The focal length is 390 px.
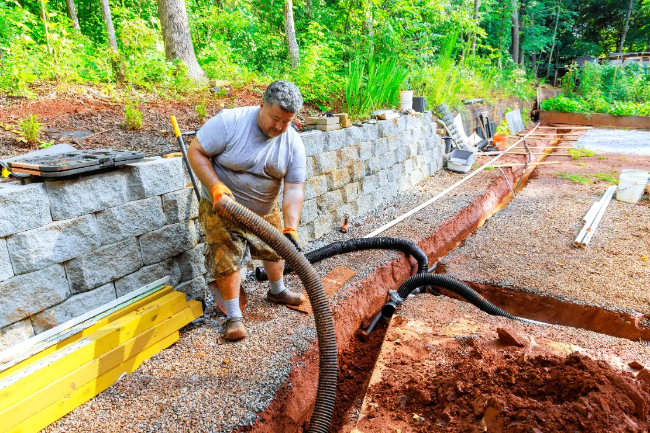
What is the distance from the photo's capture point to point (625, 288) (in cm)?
397

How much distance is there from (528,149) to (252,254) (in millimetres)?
8240

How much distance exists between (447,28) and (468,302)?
10.6 m

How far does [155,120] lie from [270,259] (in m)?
2.36

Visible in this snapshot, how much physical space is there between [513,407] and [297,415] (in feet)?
4.76

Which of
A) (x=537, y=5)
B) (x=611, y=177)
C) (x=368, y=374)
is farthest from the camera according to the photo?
(x=537, y=5)

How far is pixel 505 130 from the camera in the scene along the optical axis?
1232 cm

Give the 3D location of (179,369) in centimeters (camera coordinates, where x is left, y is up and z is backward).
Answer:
(104, -109, -279)

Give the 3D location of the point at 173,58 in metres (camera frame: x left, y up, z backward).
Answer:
(2.48, 2.58, -6.39)

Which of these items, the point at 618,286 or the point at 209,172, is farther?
the point at 618,286

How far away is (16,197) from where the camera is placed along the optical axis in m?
2.39

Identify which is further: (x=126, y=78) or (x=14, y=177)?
(x=126, y=78)

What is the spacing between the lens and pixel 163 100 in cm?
514

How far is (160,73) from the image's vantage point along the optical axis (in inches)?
221

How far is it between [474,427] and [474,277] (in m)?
2.55

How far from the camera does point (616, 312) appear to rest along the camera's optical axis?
3.66 metres

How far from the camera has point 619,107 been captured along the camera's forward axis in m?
14.9

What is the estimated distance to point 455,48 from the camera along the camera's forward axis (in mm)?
15602

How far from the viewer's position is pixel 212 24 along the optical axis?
10578mm

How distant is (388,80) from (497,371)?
5.81 metres

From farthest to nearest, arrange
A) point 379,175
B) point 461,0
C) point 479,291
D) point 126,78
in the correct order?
1. point 461,0
2. point 379,175
3. point 126,78
4. point 479,291

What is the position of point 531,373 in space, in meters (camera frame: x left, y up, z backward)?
(-1.25, -0.95, -2.37)

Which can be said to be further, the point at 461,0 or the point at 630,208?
the point at 461,0
